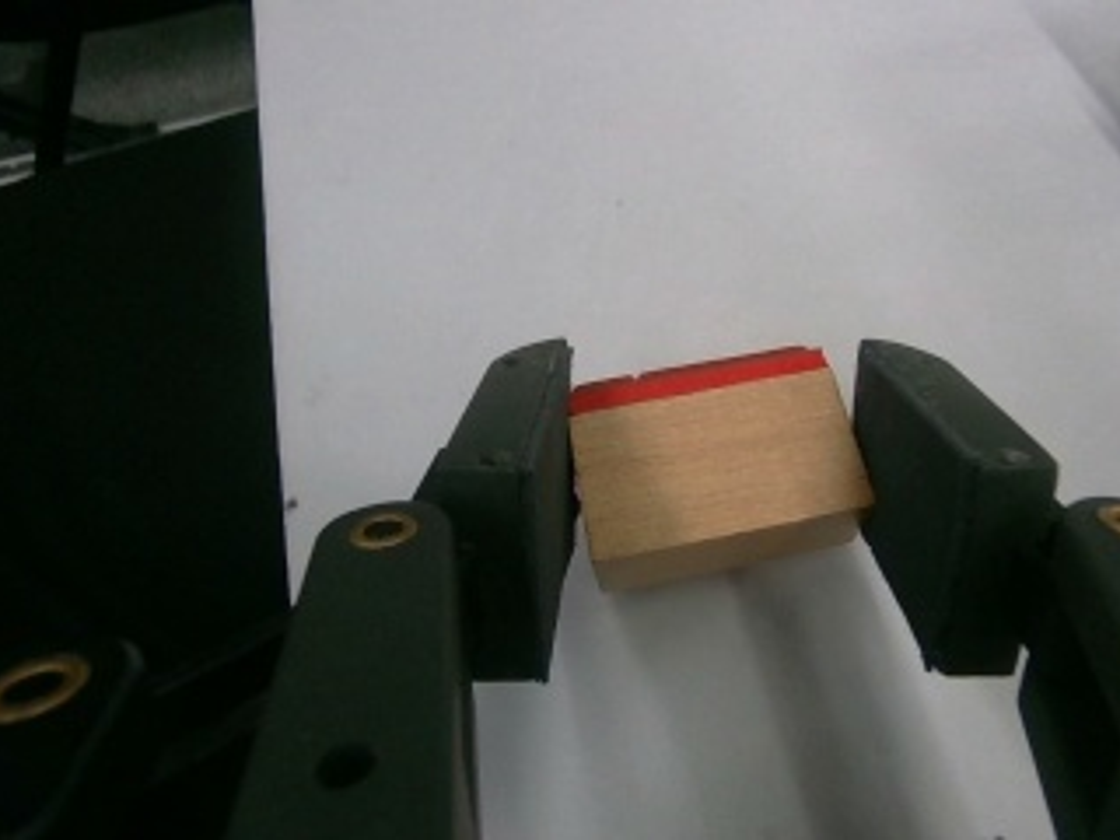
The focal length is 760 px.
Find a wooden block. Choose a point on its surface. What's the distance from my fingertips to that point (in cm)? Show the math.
Where the fingertips would meet: at (720, 463), depth ~ 11.2 cm
Wooden block: at (719, 470), depth ~ 9.3 cm
Forward = object depth - fingertip depth = 9.3 - 11.2 = -1.9 cm
Right of the fingertips ~ -0.2 cm
Down from the fingertips ~ 0.0 cm
Distance = sqrt(forward**2 + right**2 + down**2) = sqrt((-1.9)**2 + (-0.2)**2 + 0.0**2) = 1.9 cm
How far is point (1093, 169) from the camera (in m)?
0.151
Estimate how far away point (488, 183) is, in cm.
15.6
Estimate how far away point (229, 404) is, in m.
0.200
